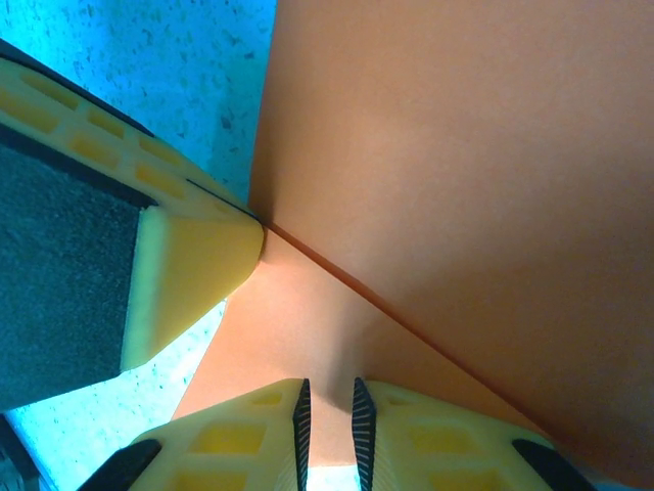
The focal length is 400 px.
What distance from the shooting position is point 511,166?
65mm

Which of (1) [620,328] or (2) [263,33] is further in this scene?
(2) [263,33]

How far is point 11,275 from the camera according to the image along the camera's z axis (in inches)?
2.18

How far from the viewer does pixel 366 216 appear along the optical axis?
0.083 meters

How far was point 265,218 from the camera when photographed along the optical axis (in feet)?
0.331

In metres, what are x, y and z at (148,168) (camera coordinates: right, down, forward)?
(-0.035, -0.016, 0.077)

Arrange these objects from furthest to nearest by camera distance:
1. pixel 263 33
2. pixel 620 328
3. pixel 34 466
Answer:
1. pixel 34 466
2. pixel 263 33
3. pixel 620 328

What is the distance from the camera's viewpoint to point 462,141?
69 millimetres

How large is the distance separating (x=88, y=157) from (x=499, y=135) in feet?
0.216

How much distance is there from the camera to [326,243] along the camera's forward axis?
0.091 m

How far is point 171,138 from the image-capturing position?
0.118m

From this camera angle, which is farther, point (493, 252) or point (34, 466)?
point (34, 466)

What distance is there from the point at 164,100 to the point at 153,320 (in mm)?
75

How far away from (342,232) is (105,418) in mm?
181

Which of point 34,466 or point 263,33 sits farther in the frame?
point 34,466

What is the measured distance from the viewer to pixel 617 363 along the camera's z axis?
61mm

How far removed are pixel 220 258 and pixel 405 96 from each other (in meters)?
0.048

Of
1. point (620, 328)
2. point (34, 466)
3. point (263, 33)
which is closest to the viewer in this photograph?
point (620, 328)

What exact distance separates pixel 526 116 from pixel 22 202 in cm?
7.3

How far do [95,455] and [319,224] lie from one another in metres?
0.213

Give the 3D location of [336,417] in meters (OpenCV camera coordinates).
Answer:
(0.002, 0.042, 0.099)

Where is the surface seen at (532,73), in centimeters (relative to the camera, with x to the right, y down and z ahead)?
(3.1, -2.7, 6.0)

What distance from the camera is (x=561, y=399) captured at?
67 millimetres
